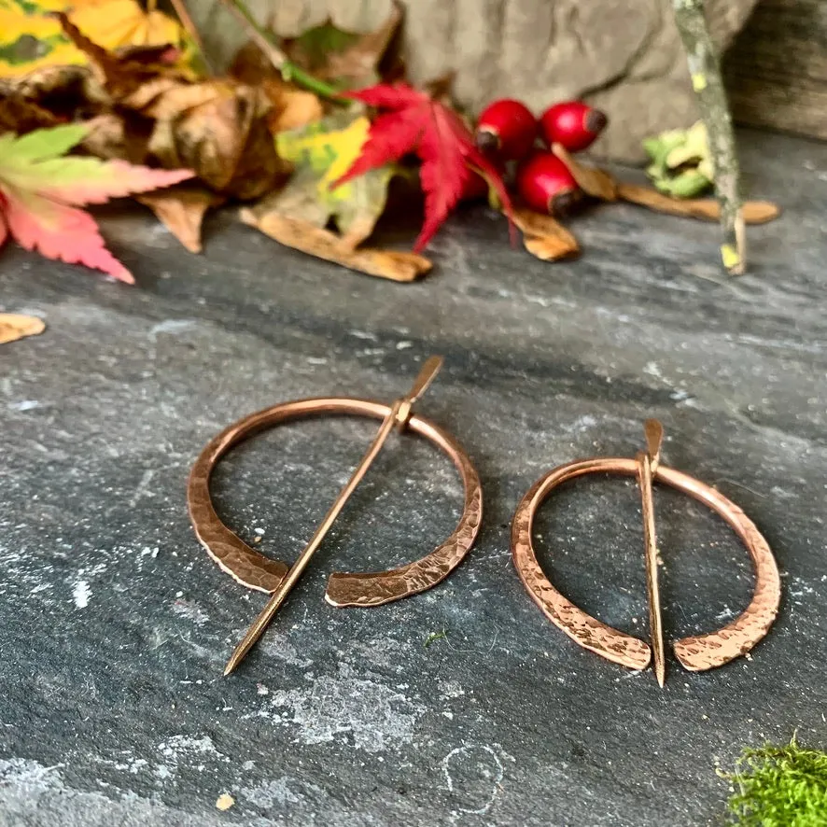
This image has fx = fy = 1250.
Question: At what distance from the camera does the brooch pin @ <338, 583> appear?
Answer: 18.5 cm.

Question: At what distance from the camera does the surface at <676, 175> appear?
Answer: 27.6 cm.

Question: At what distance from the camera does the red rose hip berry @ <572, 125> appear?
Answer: 25.8 cm.

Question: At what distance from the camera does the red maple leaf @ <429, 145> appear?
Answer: 24.4 cm.

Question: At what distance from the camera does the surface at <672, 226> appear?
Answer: 26.5 cm.

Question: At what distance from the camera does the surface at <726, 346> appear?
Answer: 23.2 cm.

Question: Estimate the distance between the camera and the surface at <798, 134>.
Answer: 30.7 cm.

